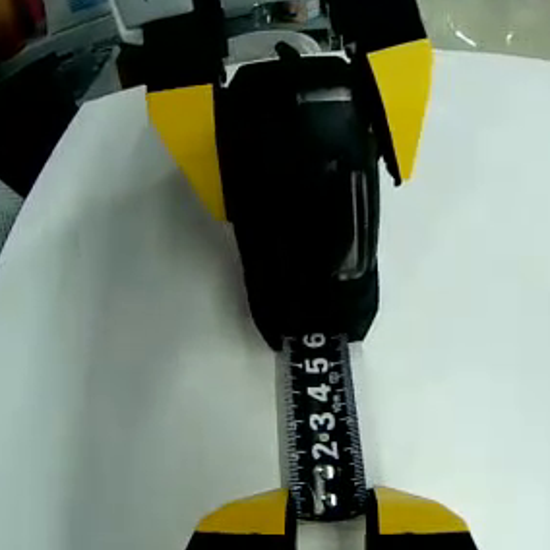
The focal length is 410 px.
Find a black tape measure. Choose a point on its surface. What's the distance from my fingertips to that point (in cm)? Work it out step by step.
Where the fingertips would meet: at (347, 489), depth ≈ 12.5 cm
Black tape measure: at (320, 407), depth ≈ 13.0 cm
Forward = object depth - fingertip depth = 13.0 - 12.5 = 0.5 cm
Right of the fingertips ≈ -0.9 cm
Down from the fingertips ≈ -2.8 cm
Total distance = sqrt(forward^2 + right^2 + down^2) = sqrt(0.5^2 + (-0.9)^2 + (-2.8)^2) = 3.0 cm
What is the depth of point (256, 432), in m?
0.140
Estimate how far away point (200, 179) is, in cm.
12.4
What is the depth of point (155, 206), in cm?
20.2
